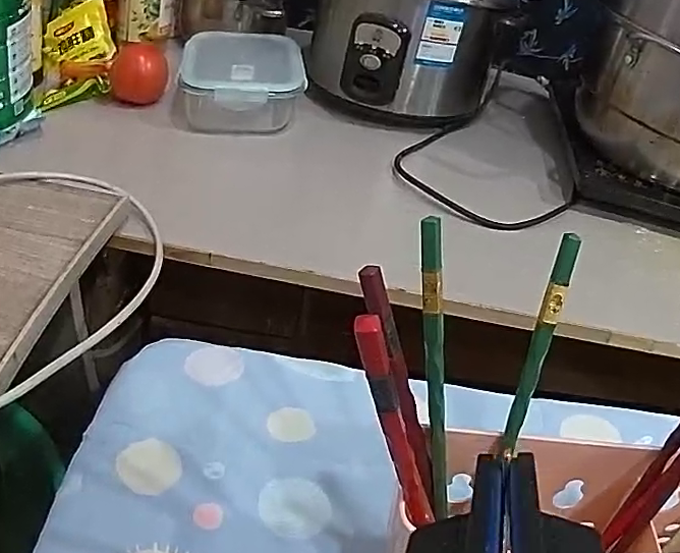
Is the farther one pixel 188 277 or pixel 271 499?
pixel 188 277

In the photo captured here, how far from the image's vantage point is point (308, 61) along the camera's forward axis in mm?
793

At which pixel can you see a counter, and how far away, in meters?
[321,197], 0.624 meters

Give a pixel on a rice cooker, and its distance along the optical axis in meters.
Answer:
(412,13), 0.672 meters

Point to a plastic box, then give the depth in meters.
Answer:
(239, 79), 0.667 meters

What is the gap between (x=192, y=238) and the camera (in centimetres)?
54.4

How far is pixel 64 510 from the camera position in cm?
36.8

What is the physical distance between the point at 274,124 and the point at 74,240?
0.303m

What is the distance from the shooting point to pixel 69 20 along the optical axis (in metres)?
0.741

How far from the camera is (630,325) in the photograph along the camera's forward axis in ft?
1.734

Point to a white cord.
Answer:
(43, 377)

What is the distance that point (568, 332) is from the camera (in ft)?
1.715

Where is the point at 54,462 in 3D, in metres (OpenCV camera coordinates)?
(-0.305, 0.180, 0.580)

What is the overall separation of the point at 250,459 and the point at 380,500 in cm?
9.3

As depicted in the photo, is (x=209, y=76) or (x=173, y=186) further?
(x=209, y=76)

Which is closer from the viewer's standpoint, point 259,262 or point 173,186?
point 259,262

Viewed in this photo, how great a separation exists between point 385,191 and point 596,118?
28.3 centimetres

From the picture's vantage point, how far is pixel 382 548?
14.60 inches

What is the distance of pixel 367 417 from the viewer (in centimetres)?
45.9

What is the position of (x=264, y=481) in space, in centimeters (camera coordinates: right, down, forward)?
(-5.5, 13.5, 40.5)

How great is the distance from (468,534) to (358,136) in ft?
2.253
